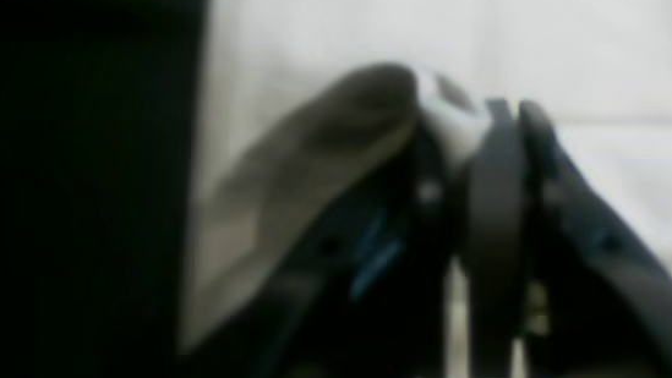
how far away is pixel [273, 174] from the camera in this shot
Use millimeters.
The depth is 154 millimeters.
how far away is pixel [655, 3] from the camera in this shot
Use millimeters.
The depth is 169 millimeters.
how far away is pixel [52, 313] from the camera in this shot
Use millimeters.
The depth is 154 millimeters.
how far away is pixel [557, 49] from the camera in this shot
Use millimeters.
The depth is 166 millimeters.
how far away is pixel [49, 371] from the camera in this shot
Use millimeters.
The depth is 152 millimeters.
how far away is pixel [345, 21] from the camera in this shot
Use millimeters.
The depth is 163 millimeters.
